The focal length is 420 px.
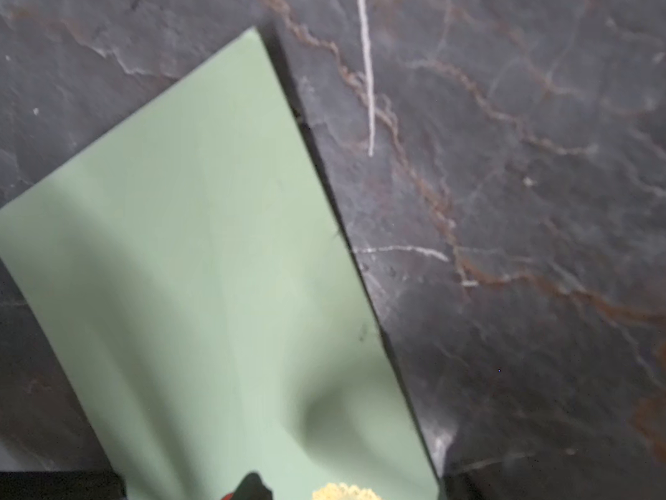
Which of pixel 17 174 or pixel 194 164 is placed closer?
pixel 194 164

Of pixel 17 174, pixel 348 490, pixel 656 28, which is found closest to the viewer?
pixel 656 28

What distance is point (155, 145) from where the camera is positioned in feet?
0.336

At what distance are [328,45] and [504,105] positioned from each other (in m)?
0.034

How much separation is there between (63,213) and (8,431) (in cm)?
9.5

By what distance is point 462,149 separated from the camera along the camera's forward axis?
0.243 feet

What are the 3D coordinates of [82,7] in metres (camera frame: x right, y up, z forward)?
(-0.058, 0.052, 0.102)

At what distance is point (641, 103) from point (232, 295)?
89 millimetres

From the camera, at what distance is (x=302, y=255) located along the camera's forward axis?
0.093 metres

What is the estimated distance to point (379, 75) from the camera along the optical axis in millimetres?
77

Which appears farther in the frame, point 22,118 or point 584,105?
point 22,118

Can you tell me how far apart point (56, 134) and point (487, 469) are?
0.130 metres

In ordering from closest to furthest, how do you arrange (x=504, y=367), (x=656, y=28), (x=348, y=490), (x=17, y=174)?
(x=656, y=28) < (x=504, y=367) < (x=348, y=490) < (x=17, y=174)

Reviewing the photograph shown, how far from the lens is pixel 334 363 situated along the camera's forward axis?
9.6 centimetres

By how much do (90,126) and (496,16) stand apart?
3.83 inches

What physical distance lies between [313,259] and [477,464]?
54mm

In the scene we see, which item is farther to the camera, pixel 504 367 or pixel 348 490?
pixel 348 490

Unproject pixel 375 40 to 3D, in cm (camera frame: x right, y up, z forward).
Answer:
(0.8, 3.5, 7.6)

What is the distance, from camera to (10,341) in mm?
147

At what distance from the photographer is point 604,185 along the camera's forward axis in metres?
0.066

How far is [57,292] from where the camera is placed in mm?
131

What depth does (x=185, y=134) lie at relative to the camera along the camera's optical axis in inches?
3.86

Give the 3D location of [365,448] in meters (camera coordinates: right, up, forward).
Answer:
(0.008, -0.044, 0.098)
